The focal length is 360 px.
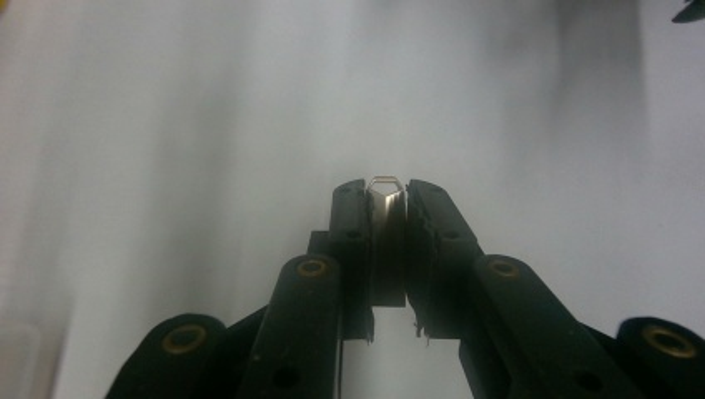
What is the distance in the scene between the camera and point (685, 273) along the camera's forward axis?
145mm

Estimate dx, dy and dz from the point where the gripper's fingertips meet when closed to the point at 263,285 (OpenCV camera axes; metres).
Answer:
(-0.046, 0.027, 0.032)

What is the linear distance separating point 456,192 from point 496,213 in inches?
0.73

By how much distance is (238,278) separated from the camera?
146mm

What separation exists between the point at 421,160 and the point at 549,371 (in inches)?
4.54

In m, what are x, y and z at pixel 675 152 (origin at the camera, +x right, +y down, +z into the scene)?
(0.140, -0.021, 0.155)

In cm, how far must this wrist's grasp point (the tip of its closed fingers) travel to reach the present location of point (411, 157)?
5.2

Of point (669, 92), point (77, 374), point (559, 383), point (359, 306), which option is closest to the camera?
point (559, 383)

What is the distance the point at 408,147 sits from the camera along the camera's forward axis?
0.157 m

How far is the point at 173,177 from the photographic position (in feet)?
0.510

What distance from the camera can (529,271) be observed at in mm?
70

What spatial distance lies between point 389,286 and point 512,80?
12.2cm

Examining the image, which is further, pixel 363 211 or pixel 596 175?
pixel 596 175

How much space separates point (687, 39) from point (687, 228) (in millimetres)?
89

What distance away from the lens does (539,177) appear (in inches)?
6.05

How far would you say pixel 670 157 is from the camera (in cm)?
15.5

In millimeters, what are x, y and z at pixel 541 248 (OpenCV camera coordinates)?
(77, 20, 147)

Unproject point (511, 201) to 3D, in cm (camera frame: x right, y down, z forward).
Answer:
(6.7, 0.1, 15.2)

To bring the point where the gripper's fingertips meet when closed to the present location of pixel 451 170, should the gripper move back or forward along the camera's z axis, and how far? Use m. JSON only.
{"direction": "forward", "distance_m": 0.041}

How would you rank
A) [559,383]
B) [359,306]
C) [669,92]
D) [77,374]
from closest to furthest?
1. [559,383]
2. [359,306]
3. [77,374]
4. [669,92]

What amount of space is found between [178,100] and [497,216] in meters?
0.149

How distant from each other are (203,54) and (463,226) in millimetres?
148

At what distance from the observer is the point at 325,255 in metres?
0.080

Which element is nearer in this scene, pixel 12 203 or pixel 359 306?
pixel 359 306

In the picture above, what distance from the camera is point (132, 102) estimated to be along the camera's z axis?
0.533 feet

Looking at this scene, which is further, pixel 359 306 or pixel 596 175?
pixel 596 175

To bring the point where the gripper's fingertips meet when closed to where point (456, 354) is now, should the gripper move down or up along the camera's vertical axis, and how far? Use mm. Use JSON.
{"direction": "down", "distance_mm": 53}
